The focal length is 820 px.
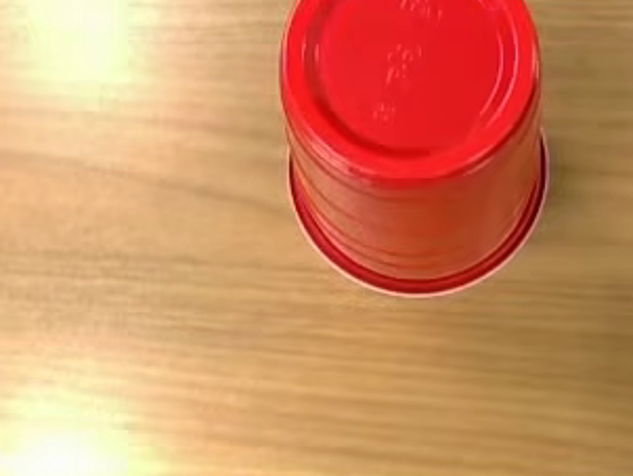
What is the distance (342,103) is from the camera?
0.640 feet

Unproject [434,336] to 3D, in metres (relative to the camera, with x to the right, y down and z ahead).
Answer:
(0.044, 0.036, 0.295)

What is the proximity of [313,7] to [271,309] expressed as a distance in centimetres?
13.6

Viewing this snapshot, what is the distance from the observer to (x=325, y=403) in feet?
0.975

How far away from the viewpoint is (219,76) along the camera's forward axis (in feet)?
1.056

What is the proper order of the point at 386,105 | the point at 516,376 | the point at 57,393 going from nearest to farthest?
1. the point at 386,105
2. the point at 516,376
3. the point at 57,393

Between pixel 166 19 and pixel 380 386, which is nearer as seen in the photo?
pixel 380 386

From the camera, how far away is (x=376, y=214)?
217 mm

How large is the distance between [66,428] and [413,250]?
15.5 cm

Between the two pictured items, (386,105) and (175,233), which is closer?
(386,105)

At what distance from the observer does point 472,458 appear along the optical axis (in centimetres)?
28.7

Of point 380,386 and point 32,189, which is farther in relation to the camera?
point 32,189

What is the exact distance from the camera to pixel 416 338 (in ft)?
0.972

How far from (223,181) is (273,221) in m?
0.025

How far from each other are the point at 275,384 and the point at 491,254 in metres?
0.093

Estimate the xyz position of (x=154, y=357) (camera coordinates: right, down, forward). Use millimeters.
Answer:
(-60, 45, 309)

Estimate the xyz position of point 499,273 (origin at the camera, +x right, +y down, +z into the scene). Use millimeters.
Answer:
(68, 13, 295)

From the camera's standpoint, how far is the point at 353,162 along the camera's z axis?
19.2 cm

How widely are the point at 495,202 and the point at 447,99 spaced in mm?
45

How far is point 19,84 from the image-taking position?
33.3 centimetres

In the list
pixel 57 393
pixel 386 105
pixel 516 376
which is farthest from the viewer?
pixel 57 393

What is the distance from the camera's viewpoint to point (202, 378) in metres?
0.305
